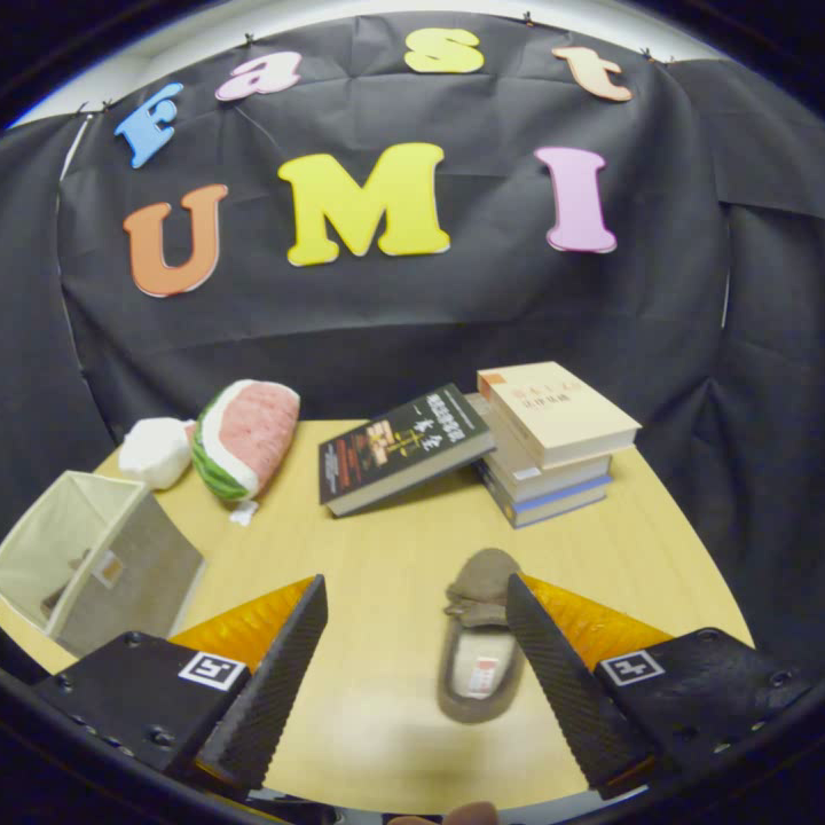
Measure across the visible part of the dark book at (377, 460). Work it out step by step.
Actual span ≈ 26.2 cm
Edge pixels: (318, 488), (479, 414)
Span in pixels = √((479 − 318)² + (488 − 414)²) = 177 px
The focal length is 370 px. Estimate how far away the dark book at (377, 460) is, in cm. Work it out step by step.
Distance from the camera = focal length × actual span ÷ span in pixels = 370 × 26.2 ÷ 177 = 54.8 cm
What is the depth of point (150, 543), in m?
0.31
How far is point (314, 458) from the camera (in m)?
0.66
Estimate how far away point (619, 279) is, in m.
0.71
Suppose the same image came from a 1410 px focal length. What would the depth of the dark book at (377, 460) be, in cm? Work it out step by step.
Distance from the camera = focal length × actual span ÷ span in pixels = 1410 × 26.2 ÷ 177 = 208.7 cm
